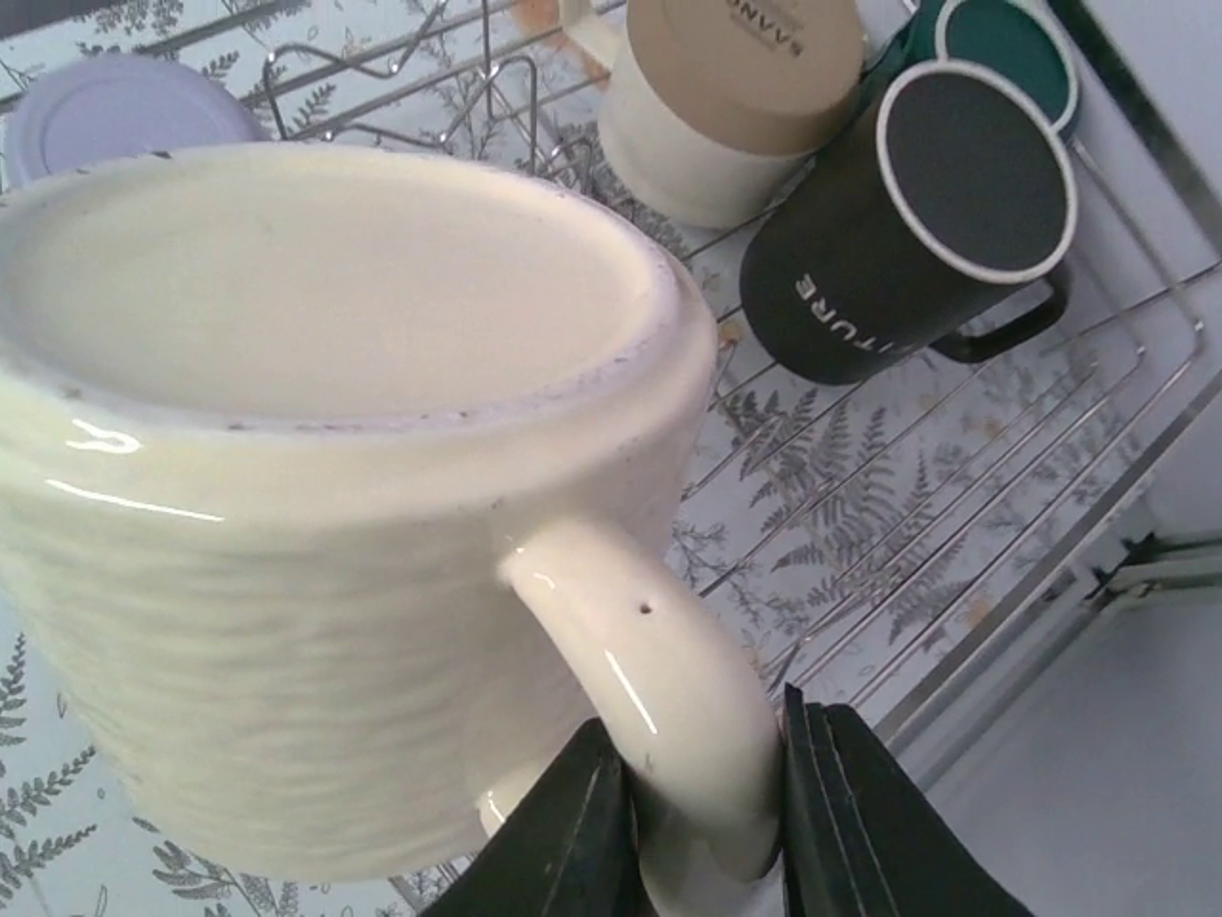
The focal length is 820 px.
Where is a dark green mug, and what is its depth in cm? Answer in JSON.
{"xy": [1037, 56], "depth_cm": 33.3}
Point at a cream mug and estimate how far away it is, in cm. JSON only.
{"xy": [300, 377], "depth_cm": 10.9}
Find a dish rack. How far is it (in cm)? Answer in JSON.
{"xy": [902, 505], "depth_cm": 39.8}
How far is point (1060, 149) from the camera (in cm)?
28.7
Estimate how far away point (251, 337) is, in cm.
11.2
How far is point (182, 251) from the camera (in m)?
0.118
